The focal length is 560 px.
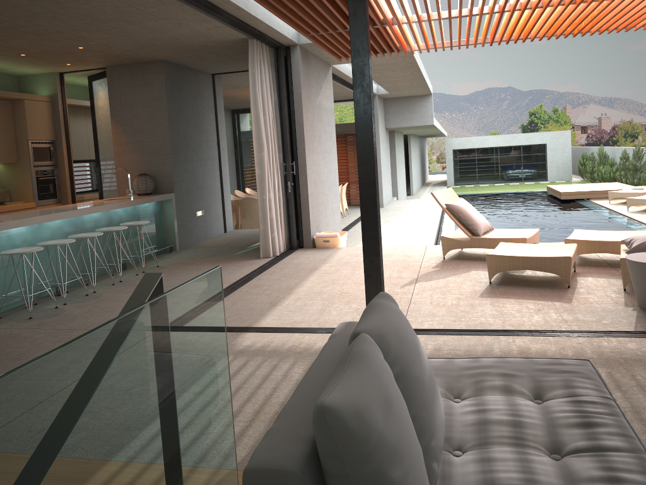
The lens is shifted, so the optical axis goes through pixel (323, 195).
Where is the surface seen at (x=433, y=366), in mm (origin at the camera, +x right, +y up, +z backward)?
(485, -752, -2455)

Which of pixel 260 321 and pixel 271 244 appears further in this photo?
pixel 271 244

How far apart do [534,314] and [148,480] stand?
3.64 meters

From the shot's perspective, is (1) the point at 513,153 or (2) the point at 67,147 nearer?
(2) the point at 67,147

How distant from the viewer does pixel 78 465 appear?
1.24 meters

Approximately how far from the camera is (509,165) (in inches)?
1253

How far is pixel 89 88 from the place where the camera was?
9538 millimetres

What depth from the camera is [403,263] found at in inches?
265

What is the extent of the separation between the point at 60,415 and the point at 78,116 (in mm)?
9808

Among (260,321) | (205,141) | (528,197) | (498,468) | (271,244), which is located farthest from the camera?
(528,197)

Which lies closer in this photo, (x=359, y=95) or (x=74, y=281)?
(x=359, y=95)

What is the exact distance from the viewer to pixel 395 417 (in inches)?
48.4

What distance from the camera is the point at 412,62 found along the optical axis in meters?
10.5

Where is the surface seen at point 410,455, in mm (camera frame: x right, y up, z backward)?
(190, -566, -1215)

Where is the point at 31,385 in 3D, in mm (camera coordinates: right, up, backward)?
(-586, -382, -1122)

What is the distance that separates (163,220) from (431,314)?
5.31m

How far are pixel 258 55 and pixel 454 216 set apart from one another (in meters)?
3.34

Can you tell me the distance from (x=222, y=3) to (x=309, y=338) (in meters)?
3.52

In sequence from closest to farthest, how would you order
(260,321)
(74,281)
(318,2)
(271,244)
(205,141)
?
(260,321), (318,2), (74,281), (271,244), (205,141)

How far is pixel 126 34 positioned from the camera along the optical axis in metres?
6.75

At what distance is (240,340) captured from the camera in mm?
4214

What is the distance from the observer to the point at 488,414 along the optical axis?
1.97 meters

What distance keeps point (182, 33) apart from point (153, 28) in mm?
409
